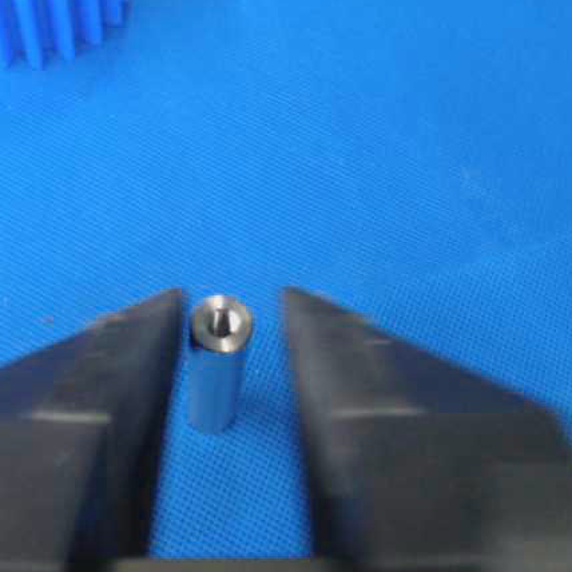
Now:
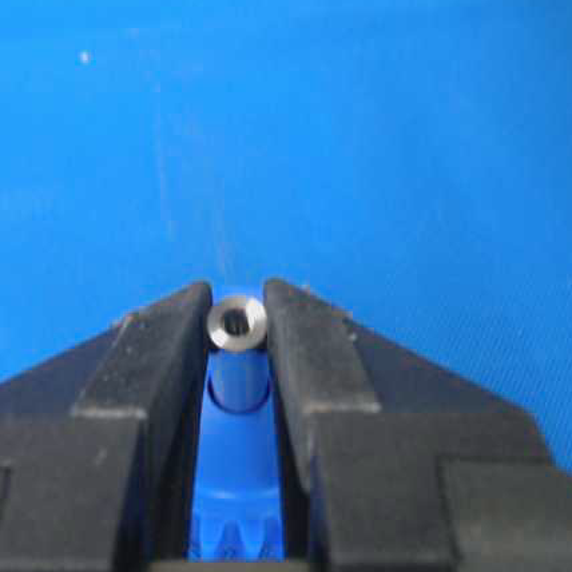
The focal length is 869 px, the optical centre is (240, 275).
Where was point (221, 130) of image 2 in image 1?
out of view
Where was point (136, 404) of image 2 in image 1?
on the gripper
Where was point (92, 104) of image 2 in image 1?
out of view
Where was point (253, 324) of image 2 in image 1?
moved
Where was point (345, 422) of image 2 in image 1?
on the gripper
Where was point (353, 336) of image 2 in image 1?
on the gripper
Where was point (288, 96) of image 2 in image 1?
out of view
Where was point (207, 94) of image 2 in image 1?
out of view
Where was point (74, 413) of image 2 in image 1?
on the gripper
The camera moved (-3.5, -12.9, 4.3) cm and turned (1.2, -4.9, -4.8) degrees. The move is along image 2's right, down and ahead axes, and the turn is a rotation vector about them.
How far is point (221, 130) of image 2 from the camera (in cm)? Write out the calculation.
Match in image 1: out of view, so can't triangulate
Estimated depth ≈ 27.6 cm
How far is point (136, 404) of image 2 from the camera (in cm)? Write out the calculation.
Match in image 1: it moves with the camera, so can't triangulate
Estimated depth ≈ 8.8 cm
